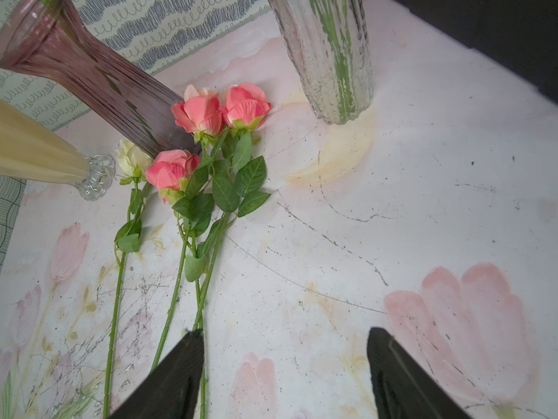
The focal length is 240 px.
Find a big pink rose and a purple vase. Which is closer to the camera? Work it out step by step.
Big pink rose: pixel (244, 110), depth ~ 32.8 cm
Purple vase: pixel (45, 45), depth ~ 21.5 cm
Depths: 21.5 < 32.8
Closer to the camera: purple vase
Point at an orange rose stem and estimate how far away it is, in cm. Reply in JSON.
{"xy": [185, 238], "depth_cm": 32.8}
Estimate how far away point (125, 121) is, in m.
0.310
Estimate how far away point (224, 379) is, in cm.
27.3
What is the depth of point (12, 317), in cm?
47.5
